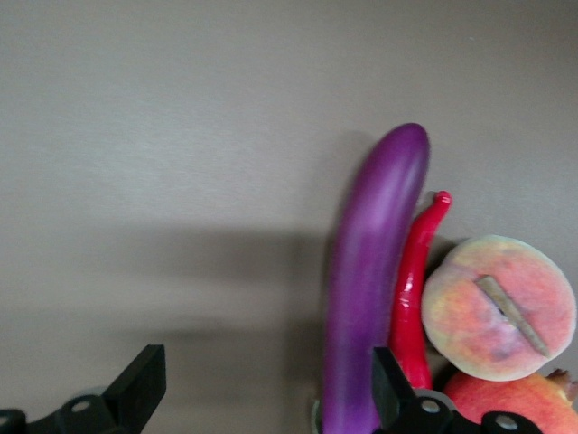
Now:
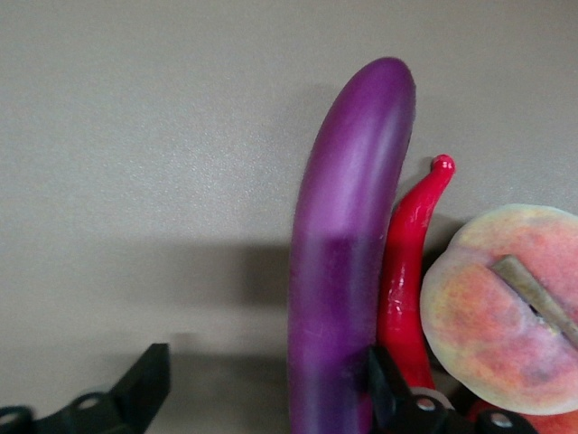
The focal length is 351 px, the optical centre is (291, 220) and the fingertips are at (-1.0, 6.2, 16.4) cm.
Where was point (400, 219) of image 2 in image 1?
[410, 239]
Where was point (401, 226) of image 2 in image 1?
[410, 245]
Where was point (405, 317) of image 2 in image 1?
[411, 312]
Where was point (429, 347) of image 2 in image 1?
[426, 334]
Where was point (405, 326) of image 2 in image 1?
[411, 319]
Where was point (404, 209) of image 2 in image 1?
[413, 232]
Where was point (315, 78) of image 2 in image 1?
[353, 127]
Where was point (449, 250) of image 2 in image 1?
[445, 266]
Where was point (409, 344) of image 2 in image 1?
[413, 332]
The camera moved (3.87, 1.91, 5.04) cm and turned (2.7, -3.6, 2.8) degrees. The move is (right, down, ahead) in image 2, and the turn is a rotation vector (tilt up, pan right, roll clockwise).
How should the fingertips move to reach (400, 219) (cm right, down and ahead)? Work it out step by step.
In image 1: (410, 239)
Lens distortion: small
Corrected for the turn = (410, 239) rotated by (-2.7, 3.6, -2.8) degrees = (437, 250)
Shift in x = 437 - 400 = 37 px
Pixels from centre = 437 - 291 = 146 px
Depth = (focal length · move right - pixels from centre · move ahead) / shift = (351 · 3.87 - 146 · 5.04) / 37 = (1358.37 - 735.84) / 37 = 622.53 / 37 = 16.8 cm
Right of the camera = (x - centre x) · depth / focal length = (400 - 291) · 16.8 / 351 = 5.2 cm
Down from the camera = (y - centre y) · depth / focal length = (219 - 220) · 16.8 / 351 = 0.0 cm
Offset = (right, down, depth) - fingertips = (5.2, 0.0, 16.8) - (-1.0, 6.2, 16.4) = (6.2, -6.2, 0.4) cm
Is that point where the fingertips would close? no
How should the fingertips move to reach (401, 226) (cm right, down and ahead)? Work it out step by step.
In image 1: (410, 245)
Lens distortion: small
Corrected for the turn = (410, 245) rotated by (-2.7, 3.6, -2.8) degrees = (437, 256)
Shift in x = 437 - 401 = 36 px
Pixels from centre = 437 - 291 = 146 px
Depth = (focal length · move right - pixels from centre · move ahead) / shift = (351 · 3.87 - 146 · 5.04) / 36 = (1358.37 - 735.84) / 36 = 622.53 / 36 = 17.3 cm
Right of the camera = (x - centre x) · depth / focal length = (401 - 291) · 17.3 / 351 = 5.4 cm
Down from the camera = (y - centre y) · depth / focal length = (226 - 220) · 17.3 / 351 = 0.3 cm
Offset = (right, down, depth) - fingertips = (5.4, 0.3, 17.3) - (-1.0, 6.2, 16.4) = (6.4, -5.9, 0.9) cm
Is that point where the fingertips would close? no
